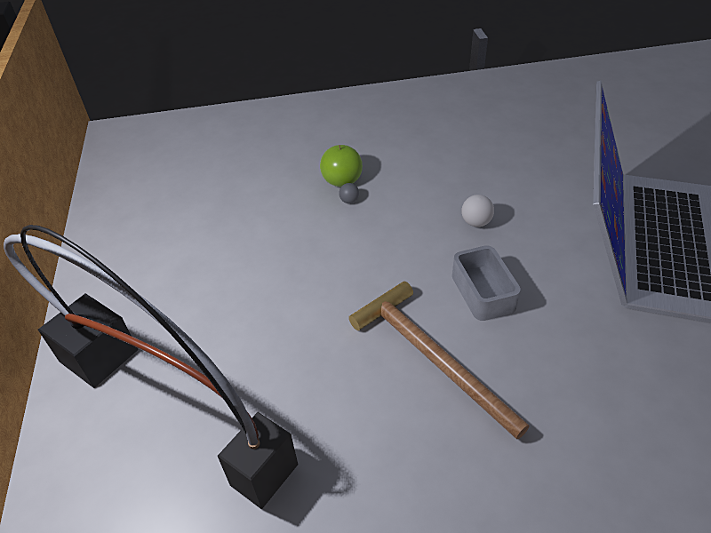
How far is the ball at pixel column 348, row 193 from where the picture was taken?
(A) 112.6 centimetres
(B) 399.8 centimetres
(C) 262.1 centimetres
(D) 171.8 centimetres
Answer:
(A) 112.6 centimetres
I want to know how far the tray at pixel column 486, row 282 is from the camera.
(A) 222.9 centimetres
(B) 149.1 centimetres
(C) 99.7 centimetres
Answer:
(C) 99.7 centimetres
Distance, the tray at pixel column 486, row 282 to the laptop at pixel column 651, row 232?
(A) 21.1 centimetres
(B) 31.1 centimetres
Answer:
(B) 31.1 centimetres
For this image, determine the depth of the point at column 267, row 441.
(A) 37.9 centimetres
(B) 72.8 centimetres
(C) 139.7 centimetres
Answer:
(B) 72.8 centimetres
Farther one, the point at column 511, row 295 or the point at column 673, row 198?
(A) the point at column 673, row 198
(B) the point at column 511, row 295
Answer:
(A) the point at column 673, row 198
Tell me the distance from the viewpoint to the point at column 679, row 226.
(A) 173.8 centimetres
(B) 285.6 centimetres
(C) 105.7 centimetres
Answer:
(C) 105.7 centimetres
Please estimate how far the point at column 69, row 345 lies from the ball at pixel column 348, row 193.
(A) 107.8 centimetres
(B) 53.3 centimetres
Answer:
(B) 53.3 centimetres
